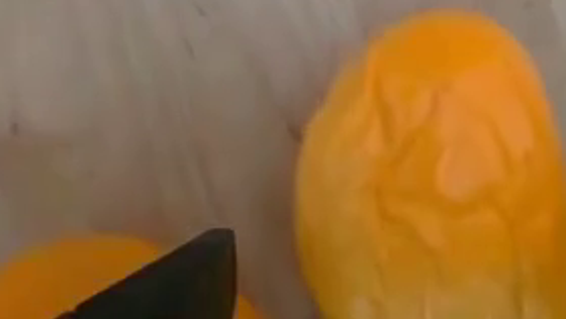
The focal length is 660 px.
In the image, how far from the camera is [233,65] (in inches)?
6.25

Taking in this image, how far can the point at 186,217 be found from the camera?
0.163 meters

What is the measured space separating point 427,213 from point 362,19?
0.201 ft

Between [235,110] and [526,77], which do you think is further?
[235,110]

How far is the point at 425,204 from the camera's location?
115 mm

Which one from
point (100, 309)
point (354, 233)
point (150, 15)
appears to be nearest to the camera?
point (100, 309)

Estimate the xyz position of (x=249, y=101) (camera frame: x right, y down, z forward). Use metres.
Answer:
(-0.008, -0.014, 0.160)

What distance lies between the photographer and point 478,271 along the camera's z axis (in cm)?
11.6

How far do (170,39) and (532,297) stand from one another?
99 millimetres

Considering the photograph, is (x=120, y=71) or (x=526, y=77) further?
(x=120, y=71)

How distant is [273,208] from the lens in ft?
0.536

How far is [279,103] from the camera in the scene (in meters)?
0.160

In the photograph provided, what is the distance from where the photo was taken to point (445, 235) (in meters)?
0.116

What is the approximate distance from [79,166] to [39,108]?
0.053 feet

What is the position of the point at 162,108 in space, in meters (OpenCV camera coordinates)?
(-0.028, -0.012, 0.160)

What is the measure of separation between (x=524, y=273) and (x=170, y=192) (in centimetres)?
8.5

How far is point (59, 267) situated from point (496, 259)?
0.084m

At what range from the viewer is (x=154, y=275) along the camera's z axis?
0.287ft

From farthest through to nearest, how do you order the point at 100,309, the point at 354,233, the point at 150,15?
1. the point at 150,15
2. the point at 354,233
3. the point at 100,309

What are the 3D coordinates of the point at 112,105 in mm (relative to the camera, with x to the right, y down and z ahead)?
(-40, -13, 159)

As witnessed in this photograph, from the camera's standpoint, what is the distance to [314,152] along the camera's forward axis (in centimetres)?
12.4

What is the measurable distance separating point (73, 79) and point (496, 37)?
9.6cm

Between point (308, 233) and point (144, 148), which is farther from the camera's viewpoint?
point (144, 148)
